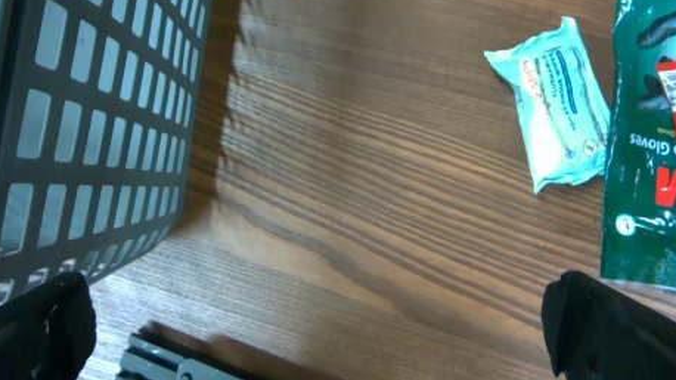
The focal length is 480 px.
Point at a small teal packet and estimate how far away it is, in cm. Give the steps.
Location: (546, 70)
Edge pixels: (531, 38), (583, 180)
Span in the image = sqrt((583 - 531)**2 + (180 - 38)**2) = 151 px
Real span ~ 11.4 cm
Depth = focal length * real span / span in the image = 480 * 11.4 / 151 = 36.2 cm
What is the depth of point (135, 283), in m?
0.412
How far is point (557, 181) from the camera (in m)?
0.361
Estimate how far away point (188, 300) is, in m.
0.405
